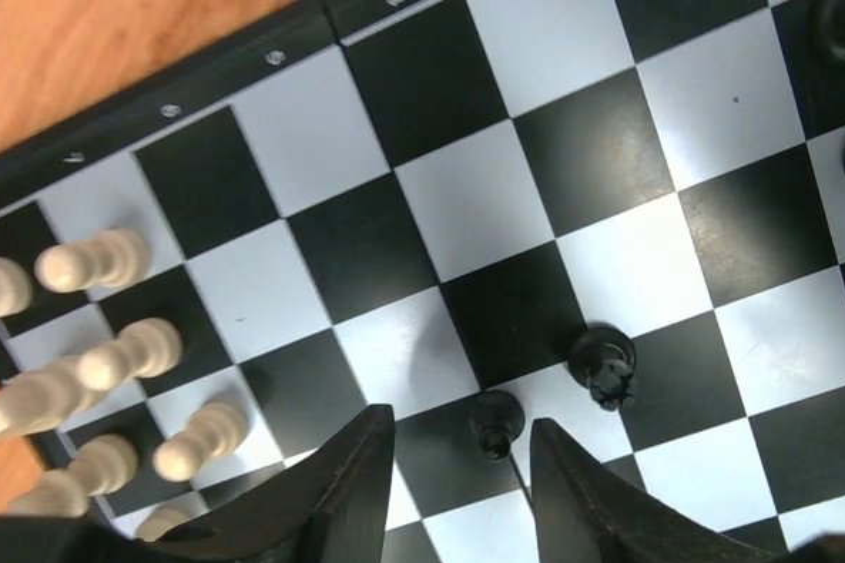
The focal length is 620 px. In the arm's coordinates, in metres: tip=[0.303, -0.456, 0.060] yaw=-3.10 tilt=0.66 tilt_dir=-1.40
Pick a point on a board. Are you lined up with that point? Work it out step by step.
Board: pixel (428, 181)
Spot straight below the gripper: (468, 398)
Error right in the picture ≈ -0.012 m
Error up in the picture ≈ 0.058 m
Picture right, in the arm's axes = (cos(yaw), sin(yaw)) = (cos(-3.10), sin(-3.10)) = (-0.999, -0.042)
Picture up, in the arm's axes = (-sin(yaw), cos(yaw)) = (0.042, -0.999)
Move = error right × picture right + error up × picture up = -0.012 × (-0.999, -0.042) + 0.058 × (0.042, -0.999) = (0.014, -0.057) m
Goal = tip + move = (0.303, -0.456) + (0.014, -0.057) = (0.317, -0.513) m
Distance to move = √(0.014² + (-0.057)²) = 0.059 m
Lined up (within 0.02 m)? 0.059 ≥ 0.02, so no
